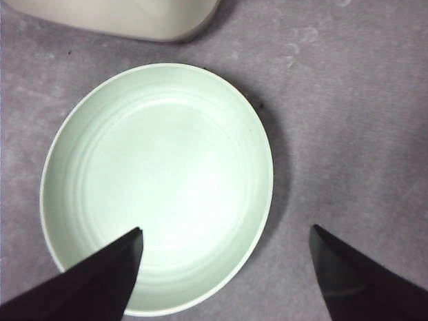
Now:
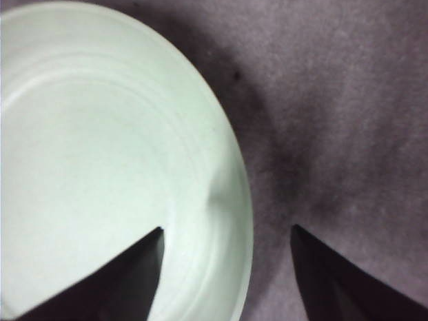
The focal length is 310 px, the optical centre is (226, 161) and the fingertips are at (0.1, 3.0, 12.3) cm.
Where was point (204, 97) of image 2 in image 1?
[247, 111]
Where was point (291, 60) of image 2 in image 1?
[291, 98]
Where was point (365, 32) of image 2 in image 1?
[330, 85]
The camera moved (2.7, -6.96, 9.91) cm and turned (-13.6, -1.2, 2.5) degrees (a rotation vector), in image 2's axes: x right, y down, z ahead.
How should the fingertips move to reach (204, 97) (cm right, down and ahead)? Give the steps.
In image 1: (247, 111)
Lens distortion: small
With the camera's turn undone = (247, 111) rotated by (13.6, 1.2, -2.5) degrees = (251, 30)
Parallax in y = 30 - 97 = -67 px
Pixels from centre = 30 - 161 = -131 px
Depth = (focal length * move down - pixels from centre * move ahead) / parallax = (310 * (-6.96) - (-131) * 9.91) / (-67) = (-2157.6 - (-1298.21)) / (-67) = -859.39 / (-67) = 12.8 cm
Right of the camera = (x - centre x) * depth / focal length = (204 - 226) * 12.8 / 310 = -0.9 cm
Down from the camera = (y - centre y) * depth / focal length = (97 - 161) * 12.8 / 310 = -2.6 cm
From the fingertips = (right, down, depth) - fingertips = (-0.9, -2.6, 12.8) - (0.1, 3.0, 12.3) = (-1.0, -5.6, 0.5) cm
Between the fingers? no
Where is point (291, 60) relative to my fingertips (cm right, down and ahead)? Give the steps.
In image 1: (291, 98)
Lens distortion: small
With the camera's turn undone = (291, 98) rotated by (13.6, 1.2, -2.5) degrees = (299, 12)
Parallax in y = 12 - 60 = -48 px
Pixels from centre = 12 - 161 = -149 px
Depth = (focal length * move down - pixels from centre * move ahead) / parallax = (310 * (-6.96) - (-149) * 9.91) / (-48) = (-2157.6 - (-1476.59)) / (-48) = -681.01 / (-48) = 14.2 cm
Right of the camera = (x - centre x) * depth / focal length = (291 - 226) * 14.2 / 310 = 3.0 cm
Down from the camera = (y - centre y) * depth / focal length = (60 - 161) * 14.2 / 310 = -4.6 cm
From the fingertips = (right, down, depth) - fingertips = (3.0, -4.6, 14.2) - (0.1, 3.0, 12.3) = (2.9, -7.6, 1.9) cm
Between the fingers? no
